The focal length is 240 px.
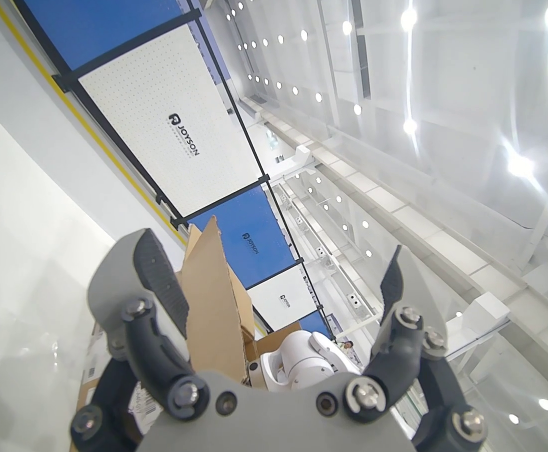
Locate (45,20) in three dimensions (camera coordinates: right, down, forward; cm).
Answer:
(-165.3, -149.2, 159.5)

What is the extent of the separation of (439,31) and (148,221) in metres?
5.348

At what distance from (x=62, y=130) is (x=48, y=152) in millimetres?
323

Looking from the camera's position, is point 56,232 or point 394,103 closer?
point 56,232

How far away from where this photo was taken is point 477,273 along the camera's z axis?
174.91 inches

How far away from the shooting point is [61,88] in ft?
5.991

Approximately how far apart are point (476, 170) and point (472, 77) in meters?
1.649

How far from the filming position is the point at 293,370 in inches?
14.29

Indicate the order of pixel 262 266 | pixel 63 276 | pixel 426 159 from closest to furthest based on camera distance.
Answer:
pixel 63 276, pixel 262 266, pixel 426 159

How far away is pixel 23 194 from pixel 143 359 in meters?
0.466

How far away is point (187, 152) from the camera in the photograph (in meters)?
2.306

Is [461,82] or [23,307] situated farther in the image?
[461,82]

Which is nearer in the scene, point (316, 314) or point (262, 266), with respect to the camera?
point (262, 266)

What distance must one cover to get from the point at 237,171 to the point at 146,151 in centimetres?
88.0

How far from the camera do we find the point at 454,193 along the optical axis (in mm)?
4867

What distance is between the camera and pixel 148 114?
206.7 cm

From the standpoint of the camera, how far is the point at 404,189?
6.022 m

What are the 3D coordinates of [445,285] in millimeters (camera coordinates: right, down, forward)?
(3864, 1349, 5169)

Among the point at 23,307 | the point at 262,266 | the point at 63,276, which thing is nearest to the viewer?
the point at 23,307

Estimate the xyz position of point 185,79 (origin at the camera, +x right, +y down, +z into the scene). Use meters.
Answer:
(-0.747, -1.230, 2.009)

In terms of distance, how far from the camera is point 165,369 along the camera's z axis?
0.066m

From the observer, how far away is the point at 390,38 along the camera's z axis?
179.96 inches

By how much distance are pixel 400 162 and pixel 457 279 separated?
2.999 metres
